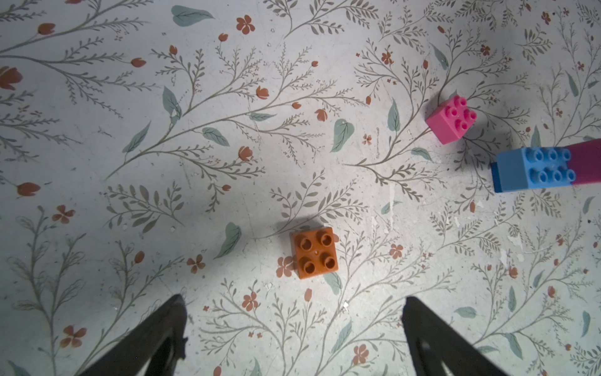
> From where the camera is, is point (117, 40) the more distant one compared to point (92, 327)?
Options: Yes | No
Yes
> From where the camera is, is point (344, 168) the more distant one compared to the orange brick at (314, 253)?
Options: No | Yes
Yes
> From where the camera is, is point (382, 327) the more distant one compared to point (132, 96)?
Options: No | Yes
Yes
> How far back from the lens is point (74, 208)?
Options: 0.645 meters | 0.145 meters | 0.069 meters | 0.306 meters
0.145 meters
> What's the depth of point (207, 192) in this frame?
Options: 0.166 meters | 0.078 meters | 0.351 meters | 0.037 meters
0.166 meters
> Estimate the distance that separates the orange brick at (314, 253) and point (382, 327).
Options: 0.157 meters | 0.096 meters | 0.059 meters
0.096 meters
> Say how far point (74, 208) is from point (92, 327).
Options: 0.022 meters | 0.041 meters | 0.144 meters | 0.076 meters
0.076 meters
